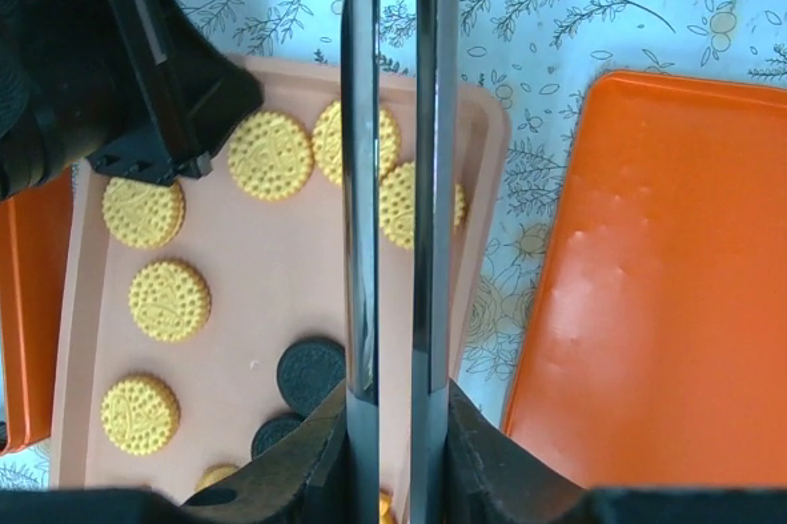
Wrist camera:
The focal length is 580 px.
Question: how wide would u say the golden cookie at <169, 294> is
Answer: About 50 millimetres across.

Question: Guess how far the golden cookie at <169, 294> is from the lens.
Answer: The golden cookie at <169, 294> sits about 336 millimetres away.

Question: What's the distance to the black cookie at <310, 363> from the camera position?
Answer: Approximately 328 millimetres.

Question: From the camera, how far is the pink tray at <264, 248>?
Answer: It's 333 millimetres away.

